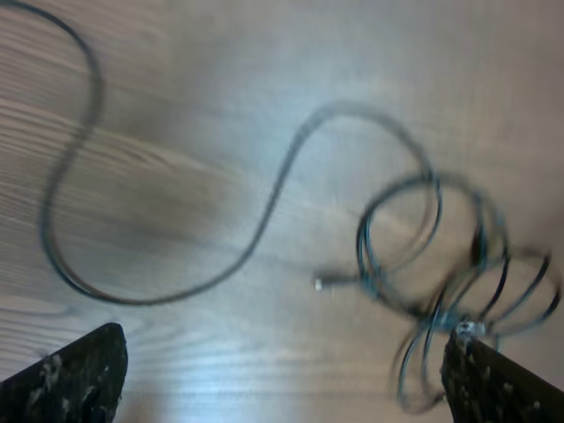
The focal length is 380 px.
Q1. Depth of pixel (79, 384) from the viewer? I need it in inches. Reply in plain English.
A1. In this image, the depth of pixel (79, 384) is roughly 3.0 in.

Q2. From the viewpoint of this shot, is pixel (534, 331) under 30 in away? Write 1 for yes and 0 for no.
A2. 1

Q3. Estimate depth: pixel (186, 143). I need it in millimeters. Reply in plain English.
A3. The camera sees pixel (186, 143) at a depth of 342 mm.

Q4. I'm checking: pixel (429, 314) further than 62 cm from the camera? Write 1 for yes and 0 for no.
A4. 0

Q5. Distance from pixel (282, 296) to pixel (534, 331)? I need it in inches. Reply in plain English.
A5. Pixel (534, 331) and pixel (282, 296) are 12.6 in apart.

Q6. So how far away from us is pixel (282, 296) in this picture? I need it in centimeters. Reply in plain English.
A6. The estimated depth of pixel (282, 296) from the camera is 38.5 cm.

